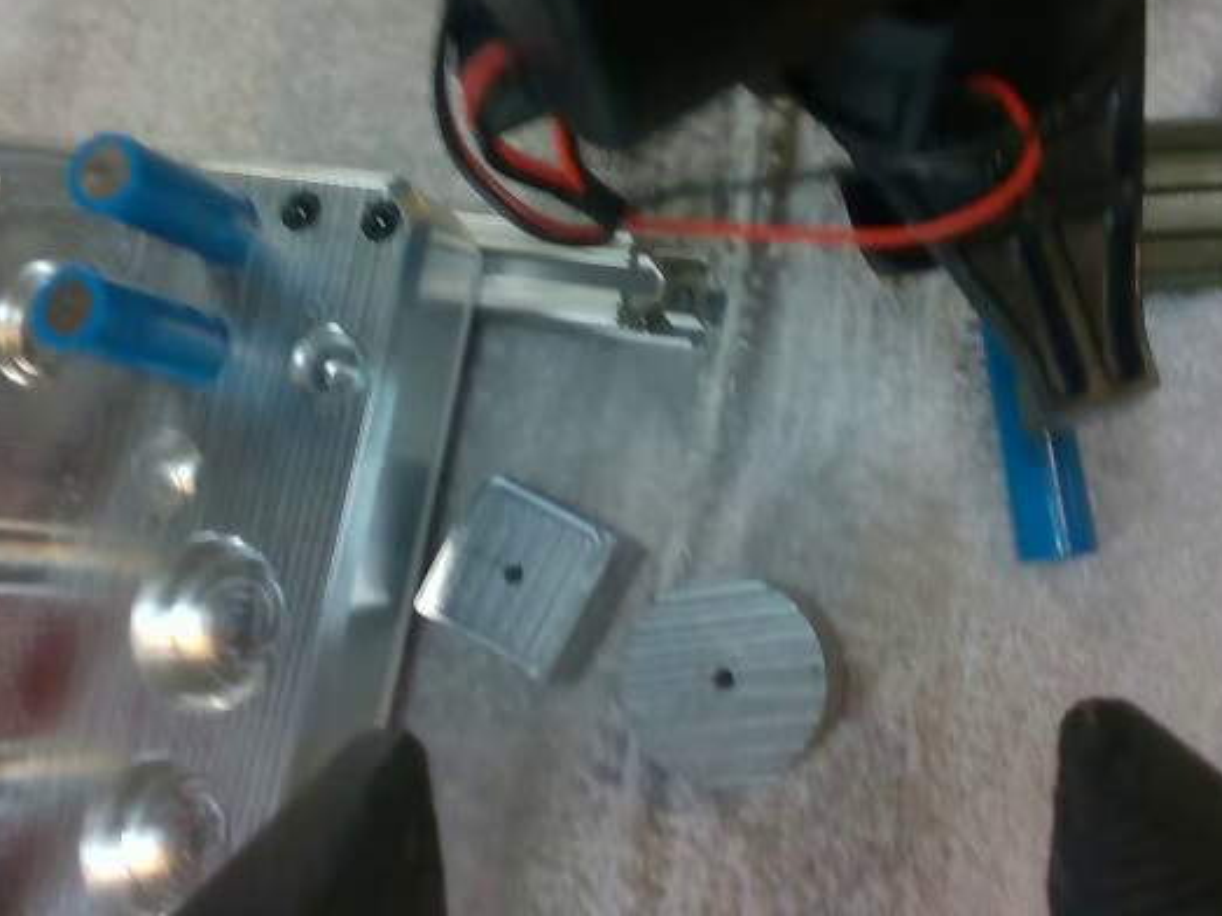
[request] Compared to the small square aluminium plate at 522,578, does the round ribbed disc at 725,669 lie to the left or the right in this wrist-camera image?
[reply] right
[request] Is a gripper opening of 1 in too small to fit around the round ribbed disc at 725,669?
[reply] yes
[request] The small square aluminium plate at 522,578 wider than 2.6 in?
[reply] no
